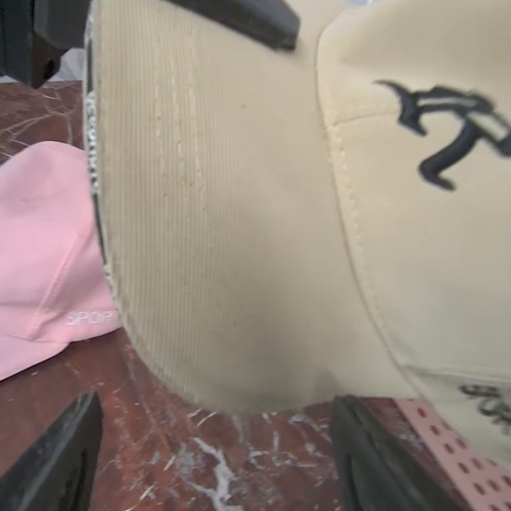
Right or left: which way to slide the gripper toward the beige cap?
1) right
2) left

1) right

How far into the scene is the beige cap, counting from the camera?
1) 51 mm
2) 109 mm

2) 109 mm

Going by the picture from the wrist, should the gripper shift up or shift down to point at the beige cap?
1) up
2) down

1) up

